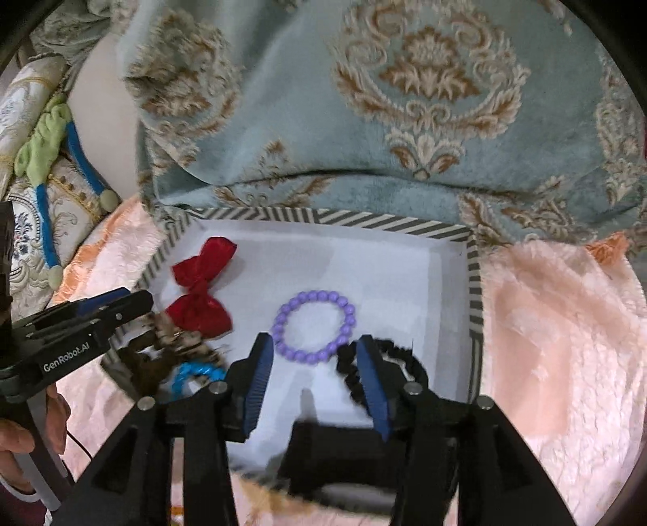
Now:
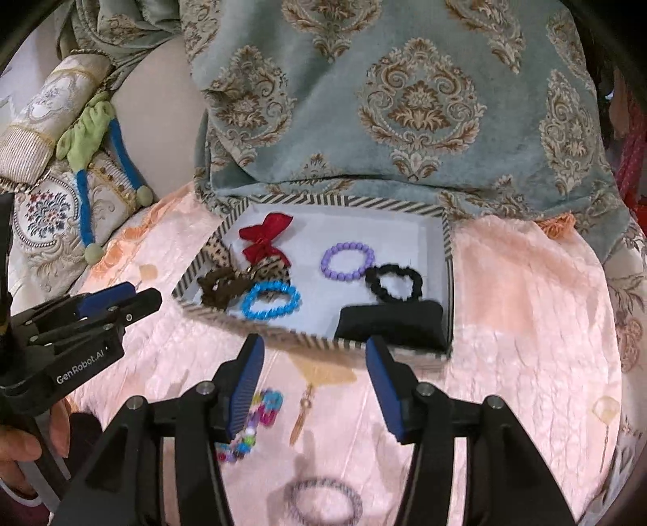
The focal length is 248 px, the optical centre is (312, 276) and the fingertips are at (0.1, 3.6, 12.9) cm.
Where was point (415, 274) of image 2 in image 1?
[415, 364]
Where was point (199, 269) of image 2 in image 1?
[123, 335]
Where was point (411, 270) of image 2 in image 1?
[411, 356]
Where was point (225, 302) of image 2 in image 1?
[150, 385]
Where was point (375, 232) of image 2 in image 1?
[359, 268]
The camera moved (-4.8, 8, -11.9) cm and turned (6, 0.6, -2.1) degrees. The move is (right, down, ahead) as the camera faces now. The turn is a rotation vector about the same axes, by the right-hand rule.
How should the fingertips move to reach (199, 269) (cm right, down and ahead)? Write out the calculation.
Match in image 1: (123, 335)
Lens distortion: too large to triangulate
Depth ≈ 32.8 cm
Right of the camera ≈ -16.2 cm
Down from the camera ≈ -0.9 cm
Offset = (right, down, depth) − fingertips = (-16.2, -0.9, 32.8) − (0.1, 3.6, 12.9) = (-16.3, -4.5, 19.9) cm
Would the fingertips close on that exact spot? no
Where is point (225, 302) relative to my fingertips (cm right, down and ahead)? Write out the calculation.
Match in image 1: (150, 385)
Lens distortion: too large to triangulate
Depth ≈ 28.7 cm
Right of the camera ≈ -10.6 cm
Down from the camera ≈ 3.2 cm
Offset = (right, down, depth) − fingertips = (-10.6, 3.2, 28.7) − (0.1, 3.6, 12.9) = (-10.7, -0.4, 15.8) cm
Would the fingertips close on that exact spot? no
